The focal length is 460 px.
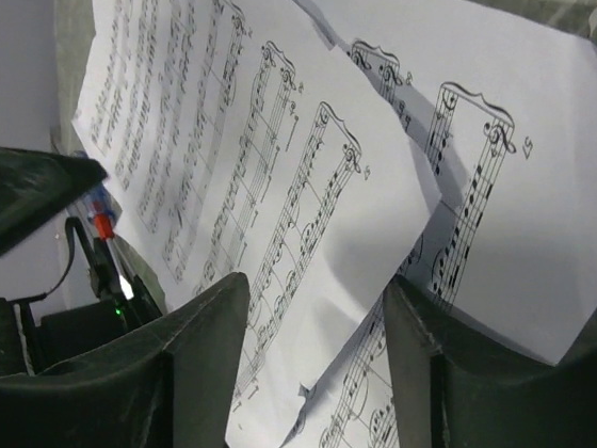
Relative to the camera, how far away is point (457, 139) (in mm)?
123

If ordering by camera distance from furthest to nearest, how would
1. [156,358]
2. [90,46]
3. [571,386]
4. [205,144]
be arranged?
1. [90,46]
2. [205,144]
3. [156,358]
4. [571,386]

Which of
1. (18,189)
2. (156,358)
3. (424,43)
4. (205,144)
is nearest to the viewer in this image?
(156,358)

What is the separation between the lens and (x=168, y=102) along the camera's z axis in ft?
0.90

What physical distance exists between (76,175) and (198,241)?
9.4cm

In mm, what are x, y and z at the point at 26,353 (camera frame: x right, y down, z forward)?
(-183, 87, 324)

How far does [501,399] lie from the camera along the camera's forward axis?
0.04 m

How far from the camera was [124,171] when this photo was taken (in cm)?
35.5

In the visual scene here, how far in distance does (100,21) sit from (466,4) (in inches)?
12.13

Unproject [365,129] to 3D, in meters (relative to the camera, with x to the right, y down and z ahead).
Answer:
(0.022, -0.030, 0.148)

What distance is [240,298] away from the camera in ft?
0.45

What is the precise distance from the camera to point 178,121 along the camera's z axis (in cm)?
26.7

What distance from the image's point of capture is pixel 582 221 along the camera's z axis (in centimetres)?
9.9

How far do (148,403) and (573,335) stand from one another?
94 mm

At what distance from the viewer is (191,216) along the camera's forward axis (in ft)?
0.90

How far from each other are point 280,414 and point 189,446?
141 millimetres

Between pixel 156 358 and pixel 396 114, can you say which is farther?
pixel 396 114

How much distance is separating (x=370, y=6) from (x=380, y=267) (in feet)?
0.27

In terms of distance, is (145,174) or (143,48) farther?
(145,174)

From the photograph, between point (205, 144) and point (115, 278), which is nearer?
point (205, 144)

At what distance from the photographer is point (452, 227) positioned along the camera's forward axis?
128 millimetres

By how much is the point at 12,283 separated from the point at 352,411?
2.011ft

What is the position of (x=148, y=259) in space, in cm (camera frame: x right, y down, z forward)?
(-10.5, 2.5, 33.6)
